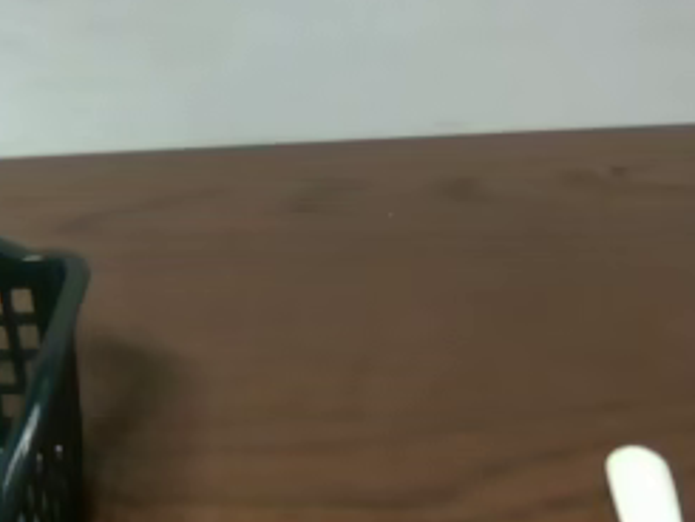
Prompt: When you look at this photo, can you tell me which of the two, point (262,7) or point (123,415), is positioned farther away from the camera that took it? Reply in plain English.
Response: Between point (262,7) and point (123,415), the greater distance from the camera belongs to point (262,7).

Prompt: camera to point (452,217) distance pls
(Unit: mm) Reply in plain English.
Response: Point (452,217) sits 524 mm from the camera.

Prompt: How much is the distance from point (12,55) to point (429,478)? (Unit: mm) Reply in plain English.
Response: The Euclidean distance from point (12,55) to point (429,478) measures 386 mm.

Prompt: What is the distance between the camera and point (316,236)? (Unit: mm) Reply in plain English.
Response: The distance between the lens and point (316,236) is 508 mm.

